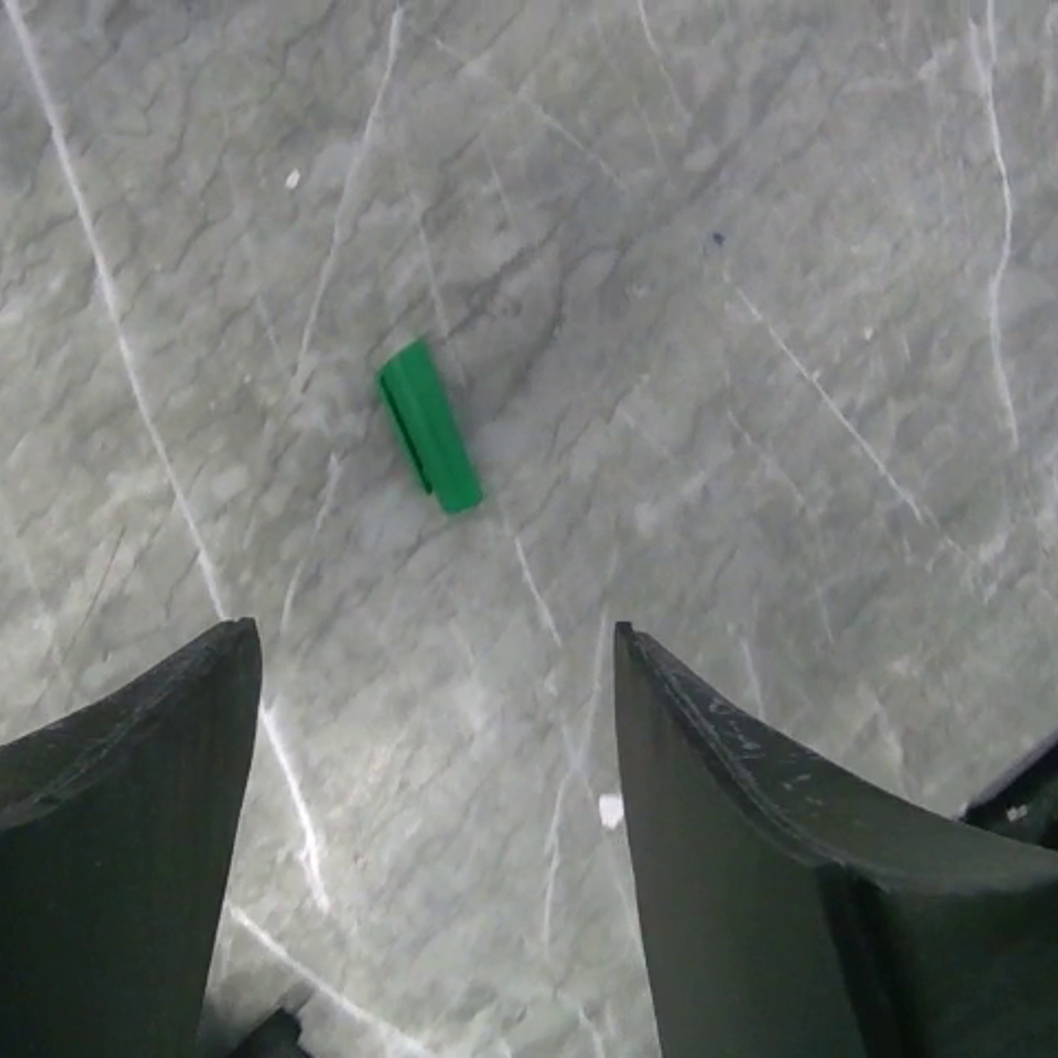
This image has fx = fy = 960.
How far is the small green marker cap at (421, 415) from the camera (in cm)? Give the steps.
Physical size ≈ 4.1 cm
Edge pixels: (397, 353), (458, 511)
Size in pixels = √((458 - 397)² + (511 - 353)²) = 169 px
Distance = focal length × physical size / size in pixels = 960 × 4.1 / 169 = 23.3 cm
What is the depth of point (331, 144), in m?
0.225
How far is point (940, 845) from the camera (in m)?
0.068
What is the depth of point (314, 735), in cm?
24.5
